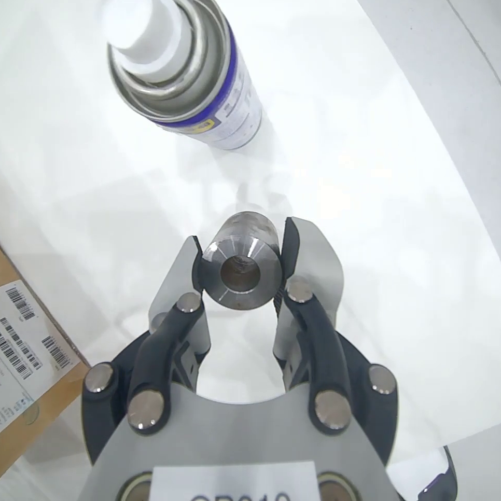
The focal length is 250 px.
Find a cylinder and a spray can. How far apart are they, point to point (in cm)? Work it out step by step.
Cylinder: at (241, 267), depth: about 11.3 cm
Spray can: at (177, 66), depth: about 7.5 cm
Difference across the image: about 7.0 cm
Depth difference = 11.3 - 7.5 = 3.8 cm
Distance = sqrt(difference across the image^2 + depth difference^2) = sqrt(7.0^2 + 3.8^2) = 8.0 cm
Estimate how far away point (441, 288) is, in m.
0.181
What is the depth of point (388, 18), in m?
0.650
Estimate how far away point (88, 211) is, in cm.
20.8
